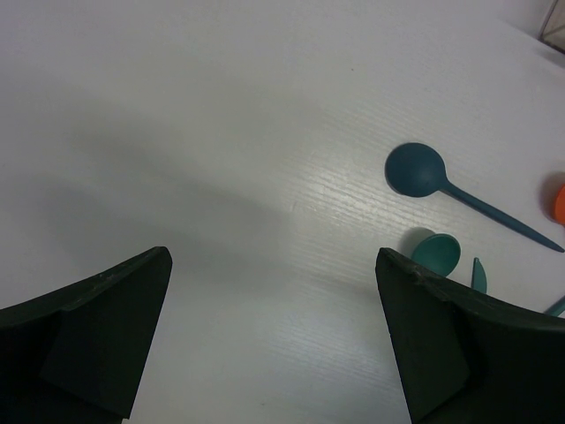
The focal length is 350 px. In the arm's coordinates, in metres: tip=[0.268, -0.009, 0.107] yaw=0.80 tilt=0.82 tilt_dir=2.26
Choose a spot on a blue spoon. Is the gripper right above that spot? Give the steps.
Blue spoon: at (415, 168)
Going straight down, the gripper lands at: (260, 228)
Offset right in the image ≈ 0.116 m
Offset up in the image ≈ 0.044 m
Image right, in the arm's axes = (cos(yaw), sin(yaw)) = (cos(0.80), sin(0.80)) = (0.697, 0.717)
Image up, in the arm's axes = (-sin(yaw), cos(yaw)) = (-0.717, 0.697)
Move = offset right * image right + offset up * image up = 0.116 * (0.697, 0.717) + 0.044 * (-0.717, 0.697) = (0.049, 0.114) m
Target = tip + move = (0.268, -0.009) + (0.049, 0.114) = (0.317, 0.105) m
Distance to move = sqrt(0.049^2 + 0.114^2) = 0.124 m
Lined up (within 0.02 m)? 0.124 >= 0.02, so no
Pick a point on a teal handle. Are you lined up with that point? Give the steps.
Teal handle: at (503, 218)
Going straight down, the gripper lands at: (260, 228)
Offset right in the image ≈ 0.197 m
Offset up in the image ≈ 0.005 m
Image right, in the arm's axes = (cos(yaw), sin(yaw)) = (cos(0.80), sin(0.80)) = (0.697, 0.717)
Image up, in the arm's axes = (-sin(yaw), cos(yaw)) = (-0.717, 0.697)
Move = offset right * image right + offset up * image up = 0.197 * (0.697, 0.717) + 0.005 * (-0.717, 0.697) = (0.134, 0.145) m
Target = tip + move = (0.268, -0.009) + (0.134, 0.145) = (0.402, 0.136) m
Distance to move = sqrt(0.134^2 + 0.145^2) = 0.197 m
Lined up (within 0.02 m)? 0.197 >= 0.02, so no
